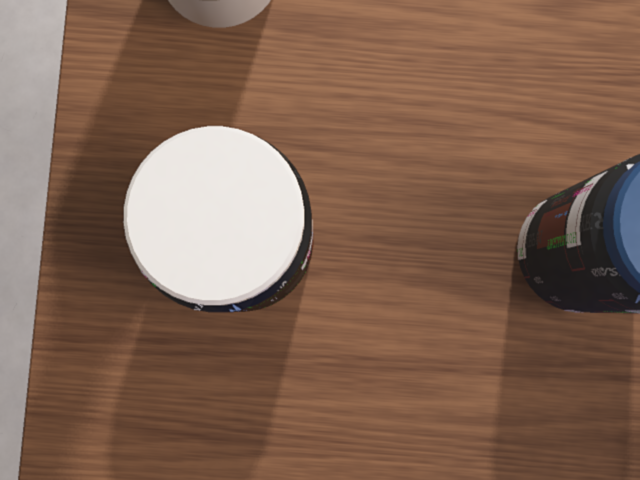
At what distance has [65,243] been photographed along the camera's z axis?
0.447 meters

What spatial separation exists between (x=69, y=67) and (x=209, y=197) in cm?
19.6

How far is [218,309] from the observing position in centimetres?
33.4

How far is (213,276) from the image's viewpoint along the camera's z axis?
0.316 m

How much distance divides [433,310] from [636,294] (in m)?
0.145

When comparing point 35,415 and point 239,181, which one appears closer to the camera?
point 239,181

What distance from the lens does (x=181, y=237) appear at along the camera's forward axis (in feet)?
1.043

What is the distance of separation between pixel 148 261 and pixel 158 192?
0.030 metres

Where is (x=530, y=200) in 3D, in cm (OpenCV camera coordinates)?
(12.9, -2.4, 45.0)

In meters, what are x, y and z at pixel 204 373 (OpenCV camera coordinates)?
(-0.069, 0.080, 0.440)

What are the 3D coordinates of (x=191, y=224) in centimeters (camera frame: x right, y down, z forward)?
(-5.6, -0.7, 31.8)

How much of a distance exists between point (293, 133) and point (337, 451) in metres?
0.193

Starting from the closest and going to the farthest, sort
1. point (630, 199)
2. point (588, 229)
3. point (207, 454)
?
point (630, 199)
point (588, 229)
point (207, 454)

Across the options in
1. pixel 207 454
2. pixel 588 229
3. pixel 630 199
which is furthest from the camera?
pixel 207 454

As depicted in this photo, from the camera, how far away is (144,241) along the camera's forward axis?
318 millimetres

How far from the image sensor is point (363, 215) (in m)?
0.449

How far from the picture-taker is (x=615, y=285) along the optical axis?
320 millimetres

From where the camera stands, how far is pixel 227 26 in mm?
459

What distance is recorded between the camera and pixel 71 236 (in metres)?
0.448

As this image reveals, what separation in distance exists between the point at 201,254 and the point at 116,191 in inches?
6.14

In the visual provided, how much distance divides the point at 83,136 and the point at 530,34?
0.933 feet

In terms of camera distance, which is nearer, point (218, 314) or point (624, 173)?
point (624, 173)

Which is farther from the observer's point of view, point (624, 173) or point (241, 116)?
point (241, 116)
